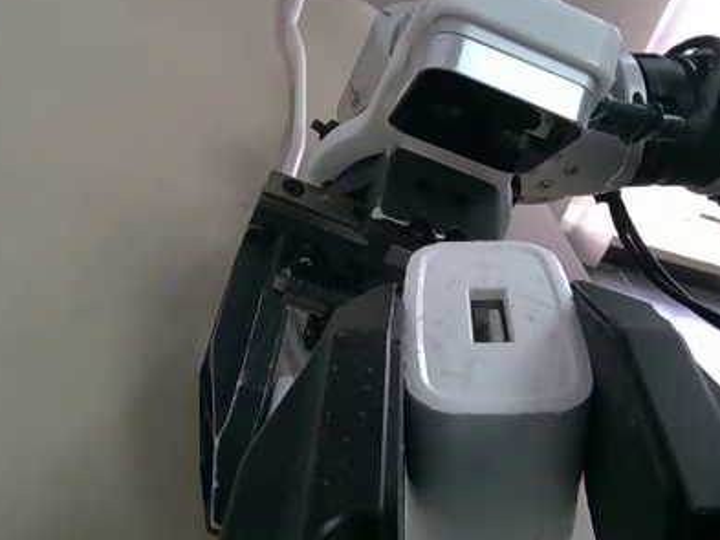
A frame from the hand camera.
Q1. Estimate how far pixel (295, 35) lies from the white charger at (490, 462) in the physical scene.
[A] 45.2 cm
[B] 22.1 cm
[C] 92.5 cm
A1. A

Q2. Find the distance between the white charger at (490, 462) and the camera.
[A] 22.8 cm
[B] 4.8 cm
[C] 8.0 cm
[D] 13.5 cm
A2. C

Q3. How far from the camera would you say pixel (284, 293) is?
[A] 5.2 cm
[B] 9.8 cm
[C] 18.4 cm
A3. C

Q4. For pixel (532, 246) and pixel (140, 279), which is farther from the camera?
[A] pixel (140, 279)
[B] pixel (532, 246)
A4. A

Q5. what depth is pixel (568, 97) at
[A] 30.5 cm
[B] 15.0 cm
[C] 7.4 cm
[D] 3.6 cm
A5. B

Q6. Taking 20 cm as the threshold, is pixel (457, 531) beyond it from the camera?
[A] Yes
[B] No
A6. B

